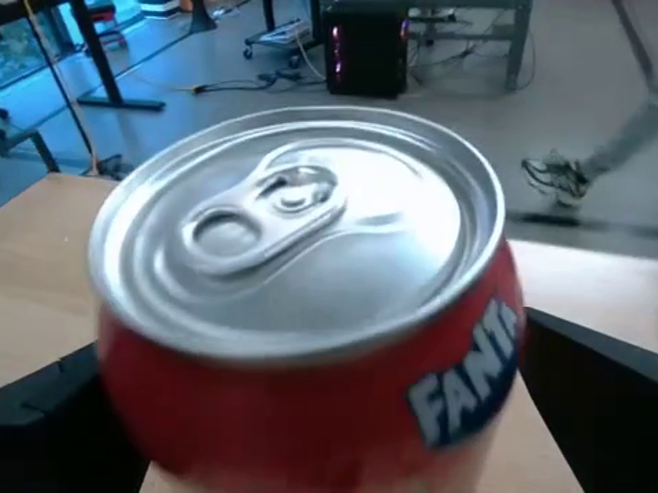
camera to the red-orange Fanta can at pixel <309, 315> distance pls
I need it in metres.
Around 0.065 m
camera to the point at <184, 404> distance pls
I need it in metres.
Around 0.061 m
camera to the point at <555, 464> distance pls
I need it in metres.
Around 0.148 m
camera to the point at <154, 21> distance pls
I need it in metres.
Around 4.407 m
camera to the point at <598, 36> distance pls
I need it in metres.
Around 3.247 m
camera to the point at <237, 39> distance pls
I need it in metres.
Around 3.831 m
